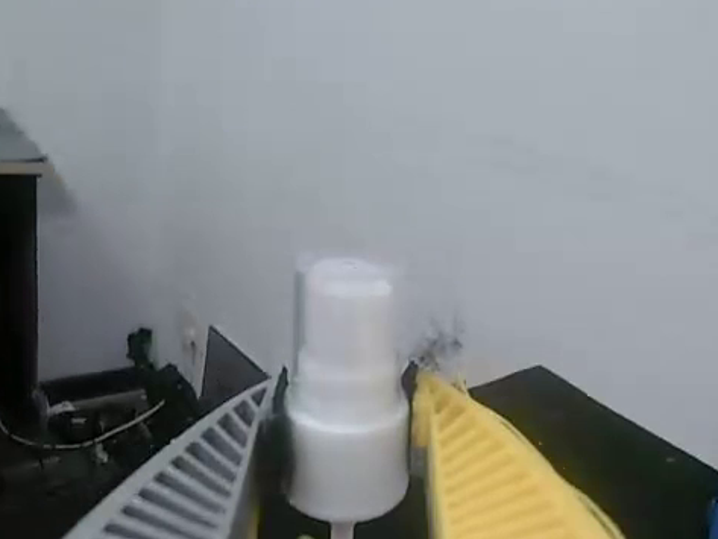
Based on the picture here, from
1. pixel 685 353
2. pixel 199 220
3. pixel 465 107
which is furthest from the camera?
pixel 199 220

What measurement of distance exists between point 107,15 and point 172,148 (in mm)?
319

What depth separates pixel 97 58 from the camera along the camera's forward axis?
5.031 feet

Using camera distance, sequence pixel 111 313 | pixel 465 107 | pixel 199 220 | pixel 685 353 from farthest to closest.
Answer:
pixel 111 313, pixel 199 220, pixel 465 107, pixel 685 353

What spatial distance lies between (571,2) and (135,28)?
43.80 inches

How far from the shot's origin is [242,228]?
1.30 m

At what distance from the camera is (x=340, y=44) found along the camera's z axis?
1.00m

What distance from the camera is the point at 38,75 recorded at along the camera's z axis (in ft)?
5.00

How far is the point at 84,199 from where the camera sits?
5.347ft

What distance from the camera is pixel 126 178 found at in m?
1.63

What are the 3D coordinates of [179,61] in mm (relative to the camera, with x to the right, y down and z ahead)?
(-366, -425, 1421)

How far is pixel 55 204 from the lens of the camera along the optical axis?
1.62 metres

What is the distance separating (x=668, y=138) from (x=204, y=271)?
1.03m

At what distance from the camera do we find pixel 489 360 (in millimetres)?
841

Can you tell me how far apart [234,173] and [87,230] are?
0.55m

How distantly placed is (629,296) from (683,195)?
4.46 inches

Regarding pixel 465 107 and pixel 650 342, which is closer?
pixel 650 342

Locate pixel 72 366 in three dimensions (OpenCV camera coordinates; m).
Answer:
(-0.726, 0.246, 1.777)

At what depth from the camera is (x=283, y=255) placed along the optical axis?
1199mm

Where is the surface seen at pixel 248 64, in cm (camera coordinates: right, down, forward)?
(-19.4, -35.9, 121.6)

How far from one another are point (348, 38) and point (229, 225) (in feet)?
1.59

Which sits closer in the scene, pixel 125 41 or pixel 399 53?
pixel 399 53

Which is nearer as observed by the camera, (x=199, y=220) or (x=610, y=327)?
(x=610, y=327)
